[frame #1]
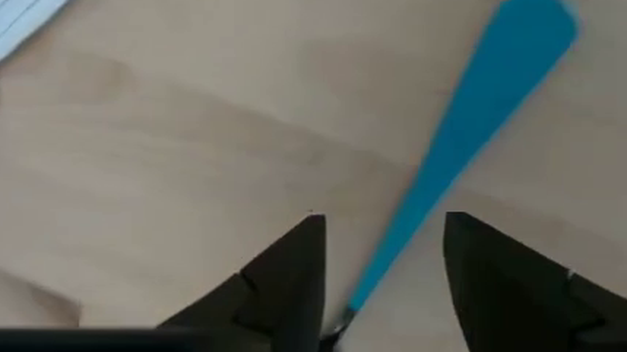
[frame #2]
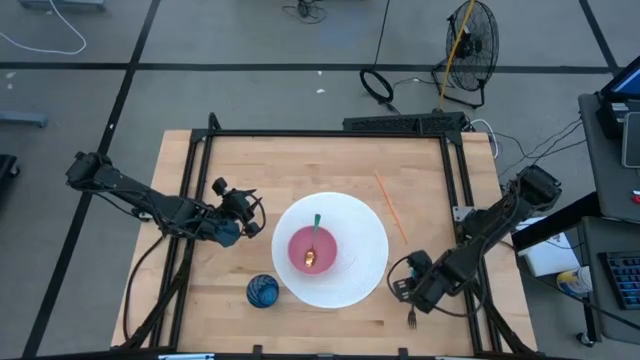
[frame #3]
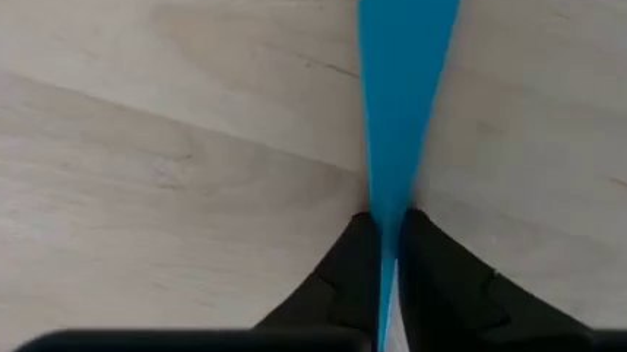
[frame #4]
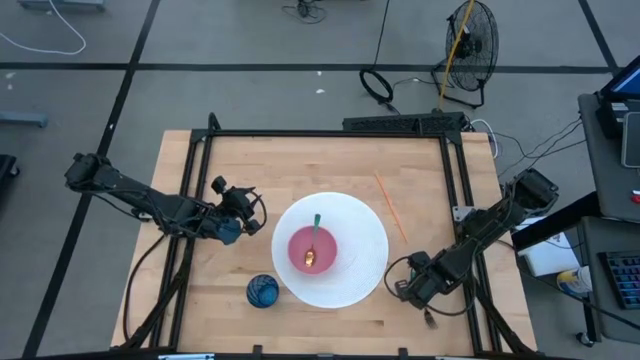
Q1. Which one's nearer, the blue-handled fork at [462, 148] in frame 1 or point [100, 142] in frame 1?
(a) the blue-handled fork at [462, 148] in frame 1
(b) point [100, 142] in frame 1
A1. a

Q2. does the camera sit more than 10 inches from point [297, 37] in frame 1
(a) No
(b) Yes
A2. a

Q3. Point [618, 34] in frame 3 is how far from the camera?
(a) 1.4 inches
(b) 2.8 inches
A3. b

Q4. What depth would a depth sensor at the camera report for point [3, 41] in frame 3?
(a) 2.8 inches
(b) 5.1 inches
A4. a

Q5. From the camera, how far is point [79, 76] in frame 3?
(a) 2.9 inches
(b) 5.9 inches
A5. a

